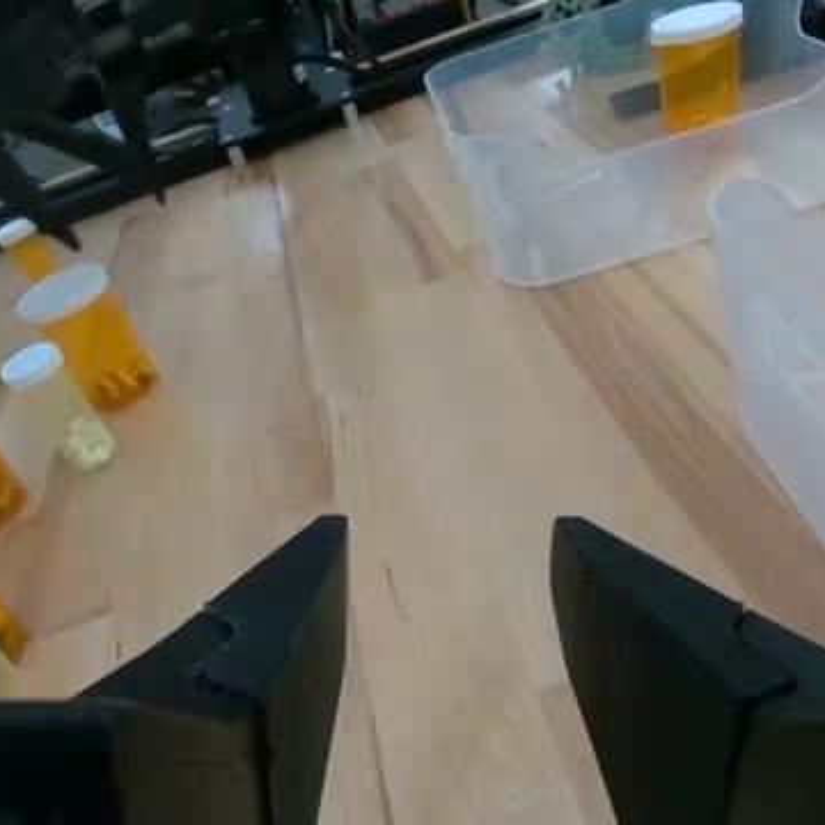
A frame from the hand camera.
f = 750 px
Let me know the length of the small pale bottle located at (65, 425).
About 6.5 cm.
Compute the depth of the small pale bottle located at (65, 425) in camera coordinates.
Depth: 34.4 cm.
